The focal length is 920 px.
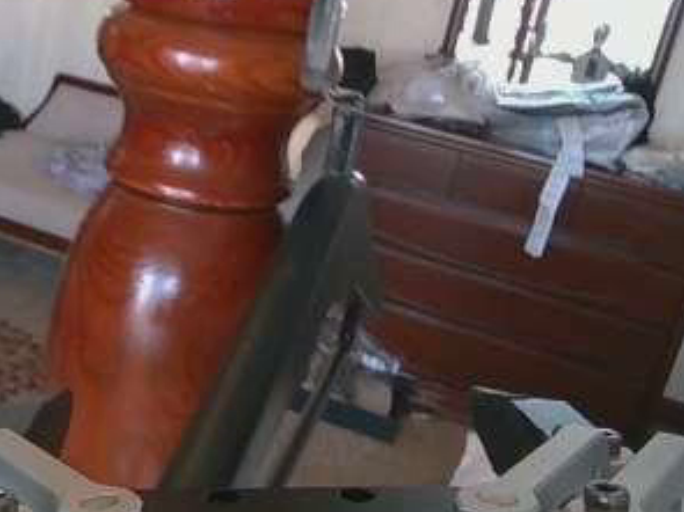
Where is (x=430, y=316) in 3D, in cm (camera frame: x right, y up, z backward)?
(27.5, -18.9, -300.1)

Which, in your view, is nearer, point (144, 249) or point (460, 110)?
point (144, 249)

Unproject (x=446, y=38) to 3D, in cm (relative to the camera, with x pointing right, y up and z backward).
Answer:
(35.6, 75.5, -318.3)

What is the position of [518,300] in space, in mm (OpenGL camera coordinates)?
(537, -132, -2933)

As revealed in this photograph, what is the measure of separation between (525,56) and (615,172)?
1.912 ft

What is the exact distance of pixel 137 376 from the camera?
264 millimetres

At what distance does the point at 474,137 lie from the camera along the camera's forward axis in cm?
284.8

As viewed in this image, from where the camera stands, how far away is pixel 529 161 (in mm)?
2805

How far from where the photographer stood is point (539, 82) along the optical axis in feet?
10.400

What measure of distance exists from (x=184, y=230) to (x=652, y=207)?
105.74 inches

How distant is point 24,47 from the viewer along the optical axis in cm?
358.2

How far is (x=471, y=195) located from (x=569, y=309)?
1.491ft

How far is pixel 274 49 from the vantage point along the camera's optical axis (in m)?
0.248

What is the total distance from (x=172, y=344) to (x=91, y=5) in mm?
3494

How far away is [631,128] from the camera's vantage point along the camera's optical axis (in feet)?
9.218

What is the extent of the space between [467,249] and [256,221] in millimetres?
2678

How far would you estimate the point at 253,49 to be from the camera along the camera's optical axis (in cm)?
24.6

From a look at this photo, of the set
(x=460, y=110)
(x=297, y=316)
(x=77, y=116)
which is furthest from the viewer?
(x=77, y=116)

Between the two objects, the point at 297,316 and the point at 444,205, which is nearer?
the point at 297,316

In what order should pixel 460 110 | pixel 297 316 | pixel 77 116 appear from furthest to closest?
pixel 77 116
pixel 460 110
pixel 297 316

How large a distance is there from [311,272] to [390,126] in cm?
264.8

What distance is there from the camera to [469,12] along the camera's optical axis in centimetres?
314.7

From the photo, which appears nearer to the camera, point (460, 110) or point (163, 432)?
point (163, 432)
